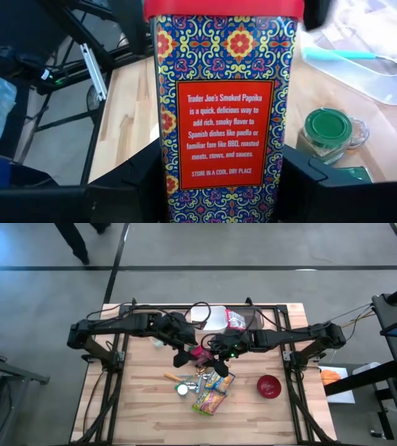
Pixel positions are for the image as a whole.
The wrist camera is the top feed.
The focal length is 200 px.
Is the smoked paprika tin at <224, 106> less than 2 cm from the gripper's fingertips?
No
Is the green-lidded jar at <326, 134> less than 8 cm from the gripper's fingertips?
No
